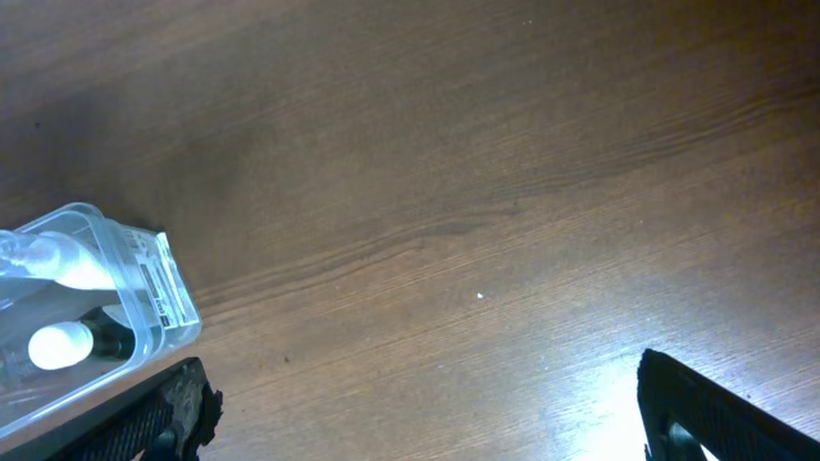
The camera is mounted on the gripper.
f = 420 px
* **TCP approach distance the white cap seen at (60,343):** 0.150 meters.
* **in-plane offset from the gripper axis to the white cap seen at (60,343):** 0.237 meters left, 0.117 meters down.
